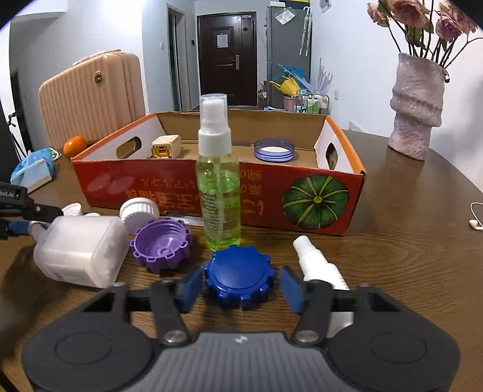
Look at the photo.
Question: With respect to the small white bottle at pixel x=316, y=268, what is the relative position of the green spray bottle at pixel x=217, y=165 along the camera's left/right, up/down and forward/back axes?
a) right by 70 millimeters; down by 73 millimeters; back by 3 millimeters
b) left by 70 millimeters; down by 73 millimeters; back by 3 millimeters
c) left by 70 millimeters; up by 73 millimeters; back by 3 millimeters
d) right by 70 millimeters; up by 73 millimeters; back by 3 millimeters
Answer: c

Question: What camera-frame translation would place the purple lid at pixel x=160, y=245 exactly where the blue lid at pixel x=238, y=274 is (left/right, up/down, forward/back)?
a) left by 69 millimeters; down by 17 millimeters; back by 26 millimeters
b) right by 69 millimeters; down by 17 millimeters; back by 26 millimeters
Answer: b

Question: What is the camera-frame offset (left/right, up/down, forward/back) of the red cardboard box at pixel x=312, y=192 relative to the blue lid at pixel x=238, y=274?
a) left by 63 millimeters; up by 62 millimeters; forward by 26 millimeters
b) right by 63 millimeters; up by 62 millimeters; forward by 26 millimeters
c) right by 63 millimeters; down by 62 millimeters; forward by 26 millimeters
d) left by 63 millimeters; down by 62 millimeters; forward by 26 millimeters
Answer: b

Question: Is the width of the blue lid at pixel x=238, y=274 greater than 100 millimeters?
a) Yes
b) No
Answer: b

